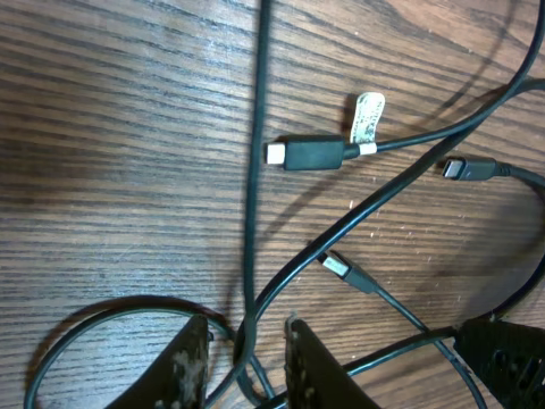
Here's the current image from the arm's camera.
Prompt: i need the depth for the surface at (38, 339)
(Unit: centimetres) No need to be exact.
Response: 12 cm

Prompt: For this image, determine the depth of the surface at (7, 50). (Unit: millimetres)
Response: 95 mm

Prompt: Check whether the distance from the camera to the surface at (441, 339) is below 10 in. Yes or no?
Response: yes

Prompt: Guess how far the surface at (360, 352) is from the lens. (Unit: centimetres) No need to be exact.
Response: 19 cm

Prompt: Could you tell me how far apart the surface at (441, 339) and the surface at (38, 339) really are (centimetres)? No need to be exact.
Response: 17 cm

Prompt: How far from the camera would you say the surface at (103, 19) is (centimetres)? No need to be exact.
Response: 10 cm

